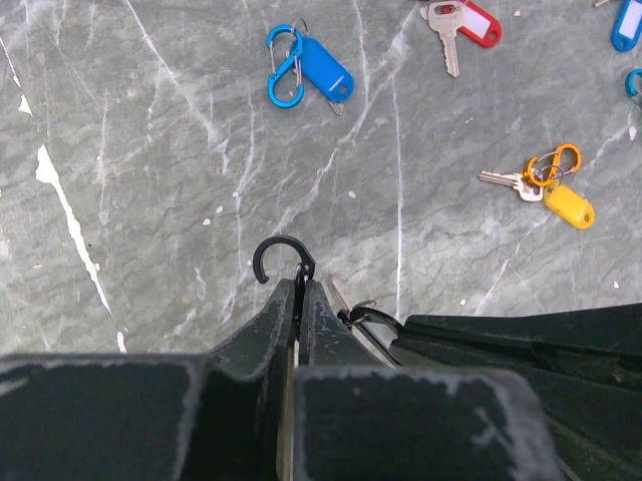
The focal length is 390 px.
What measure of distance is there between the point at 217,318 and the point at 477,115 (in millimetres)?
227

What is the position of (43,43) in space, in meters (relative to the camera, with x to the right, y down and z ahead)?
(-0.157, -0.113, 0.220)

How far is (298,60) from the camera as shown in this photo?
24.6cm

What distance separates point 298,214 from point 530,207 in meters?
0.173

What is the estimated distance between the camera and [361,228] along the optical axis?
0.847 feet

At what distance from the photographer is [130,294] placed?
226 millimetres

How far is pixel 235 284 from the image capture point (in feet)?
0.785

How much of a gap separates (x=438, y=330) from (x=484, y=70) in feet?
0.773

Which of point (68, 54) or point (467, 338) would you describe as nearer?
point (467, 338)

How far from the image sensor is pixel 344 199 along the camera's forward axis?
10.10 inches

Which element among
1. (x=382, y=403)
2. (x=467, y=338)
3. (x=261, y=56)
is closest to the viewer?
(x=382, y=403)

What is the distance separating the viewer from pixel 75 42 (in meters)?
0.224

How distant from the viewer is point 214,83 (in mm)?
240

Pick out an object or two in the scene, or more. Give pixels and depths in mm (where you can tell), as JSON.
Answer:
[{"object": "yellow tag", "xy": [569, 205], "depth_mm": 291}, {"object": "black keyring", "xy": [284, 261]}, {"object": "red tag", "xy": [476, 22], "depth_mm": 279}, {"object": "blue tag", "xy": [323, 78], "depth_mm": 251}]

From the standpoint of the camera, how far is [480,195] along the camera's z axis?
0.914ft

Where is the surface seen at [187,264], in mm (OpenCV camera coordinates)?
(-79, 12, 234)

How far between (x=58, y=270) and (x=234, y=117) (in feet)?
0.440

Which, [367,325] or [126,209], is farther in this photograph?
[126,209]
